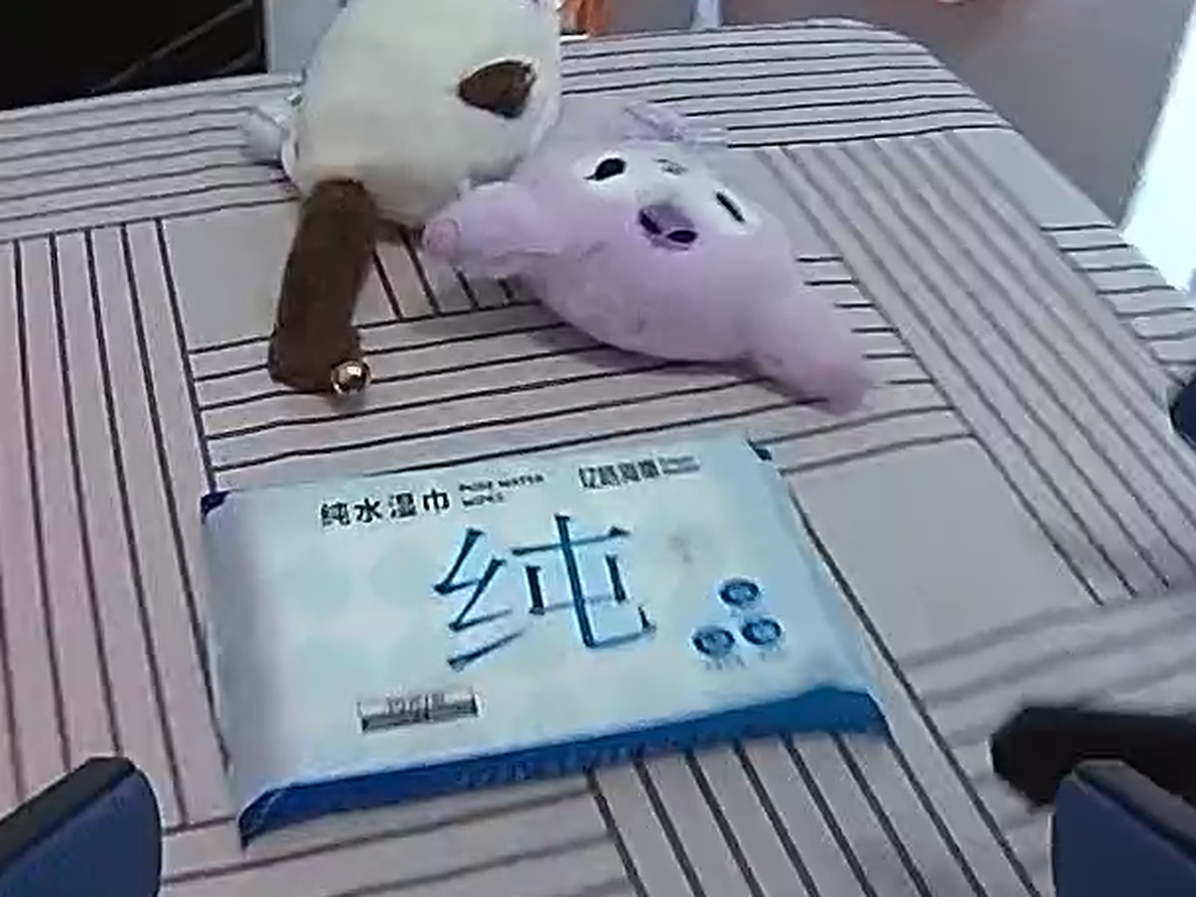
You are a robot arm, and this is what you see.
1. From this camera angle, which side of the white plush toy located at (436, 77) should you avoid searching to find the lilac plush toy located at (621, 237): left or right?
left
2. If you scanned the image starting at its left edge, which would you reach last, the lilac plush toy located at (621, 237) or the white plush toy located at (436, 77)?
the lilac plush toy
